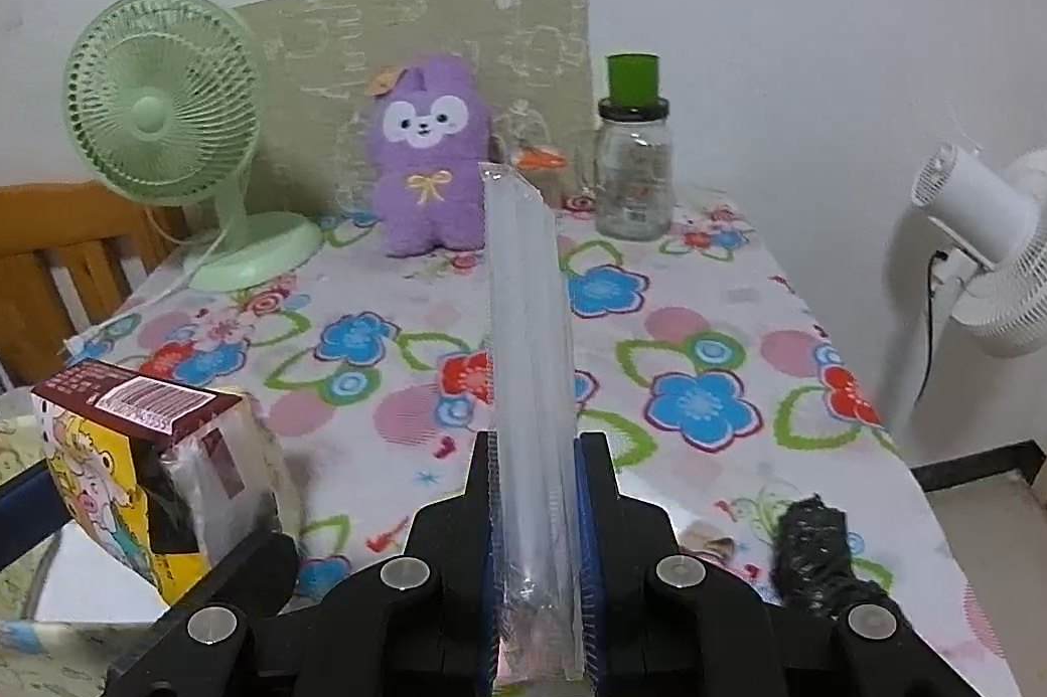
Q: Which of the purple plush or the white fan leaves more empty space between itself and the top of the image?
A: the white fan
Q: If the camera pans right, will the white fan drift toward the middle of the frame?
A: yes
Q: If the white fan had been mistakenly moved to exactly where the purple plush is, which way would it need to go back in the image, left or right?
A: right
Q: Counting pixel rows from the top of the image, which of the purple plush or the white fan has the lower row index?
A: the purple plush
